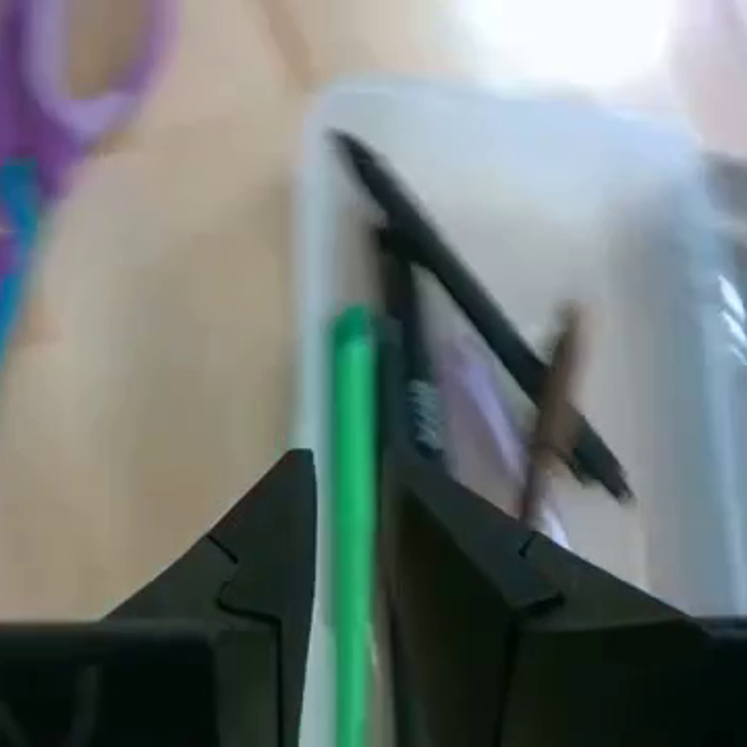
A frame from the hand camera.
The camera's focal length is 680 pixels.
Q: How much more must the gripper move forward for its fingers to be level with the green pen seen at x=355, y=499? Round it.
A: 0.07 metres
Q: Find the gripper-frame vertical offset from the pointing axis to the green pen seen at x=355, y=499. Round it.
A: 0.04 metres down
